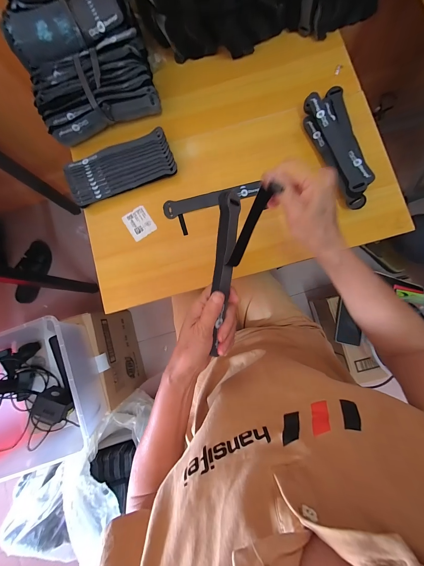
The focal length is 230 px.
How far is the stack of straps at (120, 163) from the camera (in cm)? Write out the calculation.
Edge pixels: (70, 189), (170, 149)
Physical size ~ 20.8 cm
Size in the image = sqrt((170 - 70)**2 + (189 - 149)**2) = 108 px
Depth = focal length * physical size / size in the image = 230 * 20.8 / 108 = 44.3 cm
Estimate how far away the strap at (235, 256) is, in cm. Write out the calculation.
Edge pixels: (278, 184), (211, 356)
Physical size ~ 22.1 cm
Size in the image = sqrt((278 - 211)**2 + (356 - 184)**2) = 185 px
Depth = focal length * physical size / size in the image = 230 * 22.1 / 185 = 27.5 cm
